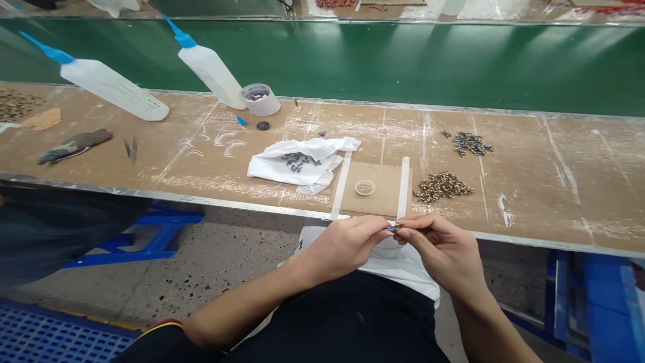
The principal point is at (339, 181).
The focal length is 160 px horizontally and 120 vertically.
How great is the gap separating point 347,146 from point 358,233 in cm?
25.6

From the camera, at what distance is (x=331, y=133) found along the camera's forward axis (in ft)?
1.334

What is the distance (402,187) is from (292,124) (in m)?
0.348

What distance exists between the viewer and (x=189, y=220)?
1.089m

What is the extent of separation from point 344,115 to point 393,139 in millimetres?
160

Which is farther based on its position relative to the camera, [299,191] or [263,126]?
[263,126]

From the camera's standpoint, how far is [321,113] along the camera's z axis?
0.436m

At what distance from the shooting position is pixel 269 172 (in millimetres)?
353

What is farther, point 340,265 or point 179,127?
point 179,127

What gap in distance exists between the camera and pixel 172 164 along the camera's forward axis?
38.6 centimetres

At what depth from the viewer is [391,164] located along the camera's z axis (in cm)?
36.3

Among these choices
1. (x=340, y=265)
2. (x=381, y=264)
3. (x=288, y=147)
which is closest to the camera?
(x=340, y=265)

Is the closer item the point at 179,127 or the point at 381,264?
the point at 381,264

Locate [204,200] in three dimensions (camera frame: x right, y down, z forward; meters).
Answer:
(-0.296, 0.056, 0.351)

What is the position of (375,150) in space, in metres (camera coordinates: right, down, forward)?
(0.086, -0.096, 0.382)

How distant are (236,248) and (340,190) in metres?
1.067

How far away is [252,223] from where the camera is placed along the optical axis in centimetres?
104.8

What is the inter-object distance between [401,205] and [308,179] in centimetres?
20.5

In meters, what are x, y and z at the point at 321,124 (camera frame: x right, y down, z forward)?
(-0.046, -0.199, 0.421)

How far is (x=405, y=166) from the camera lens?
361 millimetres

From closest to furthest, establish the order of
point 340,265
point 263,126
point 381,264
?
point 340,265, point 381,264, point 263,126

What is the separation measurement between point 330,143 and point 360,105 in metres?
0.219

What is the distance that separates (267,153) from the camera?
35.0 cm
